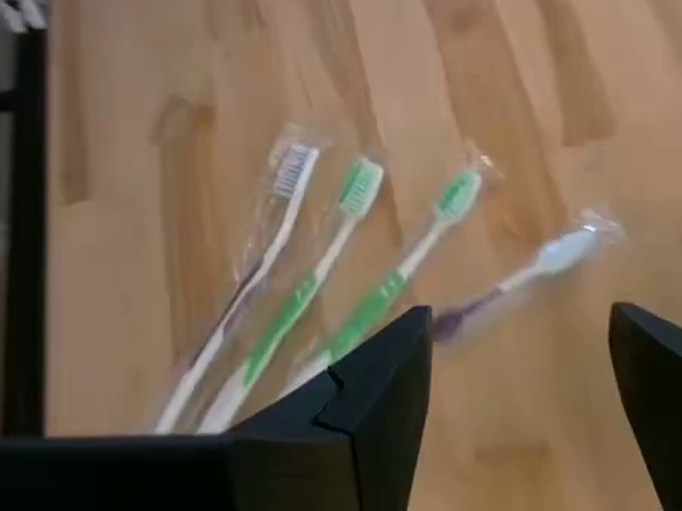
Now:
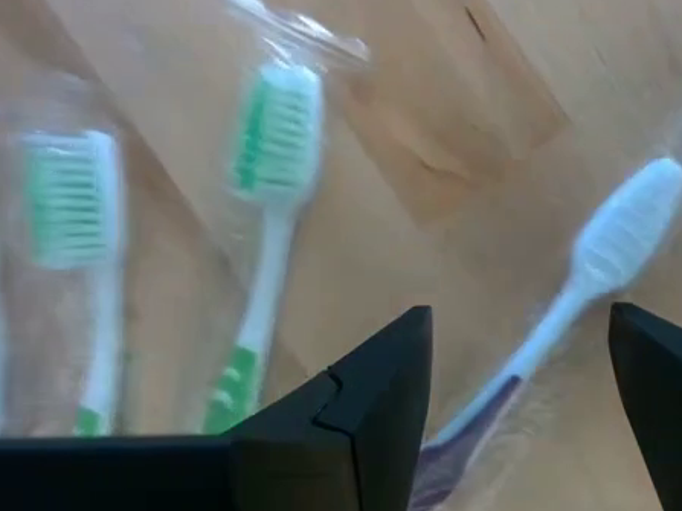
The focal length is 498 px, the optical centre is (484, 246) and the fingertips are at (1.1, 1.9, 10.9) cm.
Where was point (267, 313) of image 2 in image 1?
[416, 263]
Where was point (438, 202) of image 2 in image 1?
[507, 246]
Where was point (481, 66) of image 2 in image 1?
[544, 196]
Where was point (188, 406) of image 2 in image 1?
[363, 290]
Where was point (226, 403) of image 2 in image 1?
[384, 295]
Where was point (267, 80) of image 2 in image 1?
[462, 173]
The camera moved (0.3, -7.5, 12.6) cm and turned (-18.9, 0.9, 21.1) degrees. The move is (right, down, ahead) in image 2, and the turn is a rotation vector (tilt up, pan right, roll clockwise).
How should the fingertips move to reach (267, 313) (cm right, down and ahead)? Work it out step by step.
In image 1: (416, 263)
Lens distortion: small
Without the rotation = (416, 263) rotated by (18.9, -0.9, -21.1) degrees = (386, 124)
Shift in y = 124 - 313 = -189 px
Pixels from centre = 124 - 246 = -122 px
Depth = (focal length × move down - pixels from centre × move ahead) / shift = (498 × (-7.5) - (-122) × 12.6) / (-189) = (-3735 - (-1537.2)) / (-189) = -2197.8 / (-189) = 11.6 cm
Right of the camera = (x - centre x) × depth / focal length = (267 - 484) × 11.6 / 498 = -5.1 cm
Down from the camera = (y - centre y) × depth / focal length = (313 - 246) × 11.6 / 498 = 1.6 cm
Offset = (right, down, depth) - fingertips = (-5.1, 1.6, 11.6) - (1.1, 1.9, 10.9) = (-6.2, -0.3, 0.7) cm
Between the fingers? no
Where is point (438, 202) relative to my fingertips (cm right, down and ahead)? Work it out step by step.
In image 1: (507, 246)
Lens distortion: small
Without the rotation = (507, 246) rotated by (18.9, -0.9, -21.1) degrees = (467, 72)
Shift in y = 72 - 202 = -130 px
Pixels from centre = 72 - 246 = -174 px
Depth = (focal length × move down - pixels from centre × move ahead) / shift = (498 × (-7.5) - (-174) × 12.6) / (-130) = (-3735 - (-2192.4)) / (-130) = -1542.6 / (-130) = 11.9 cm
Right of the camera = (x - centre x) × depth / focal length = (438 - 484) × 11.9 / 498 = -1.1 cm
Down from the camera = (y - centre y) × depth / focal length = (202 - 246) × 11.9 / 498 = -1.1 cm
Offset = (right, down, depth) - fingertips = (-1.1, -1.1, 11.9) - (1.1, 1.9, 10.9) = (-2.2, -3.0, 1.0) cm
Between the fingers? no
